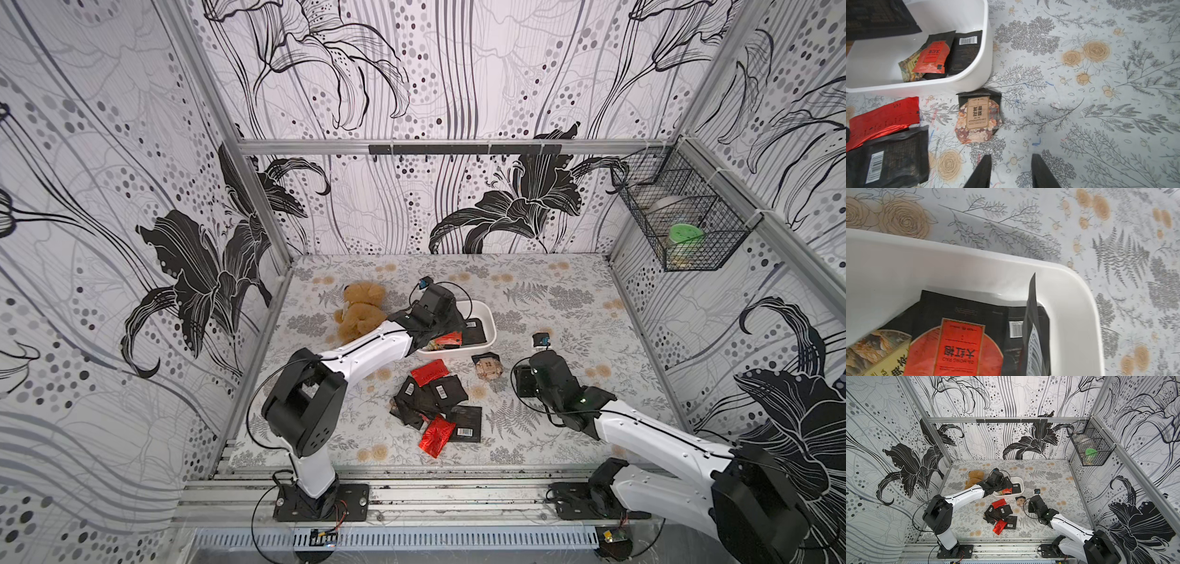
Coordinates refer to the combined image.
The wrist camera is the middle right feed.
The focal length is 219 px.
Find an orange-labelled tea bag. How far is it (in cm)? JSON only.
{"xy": [951, 365], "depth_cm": 18.5}
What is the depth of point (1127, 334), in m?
0.35
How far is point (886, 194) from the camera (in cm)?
19.4
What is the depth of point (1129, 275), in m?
0.37
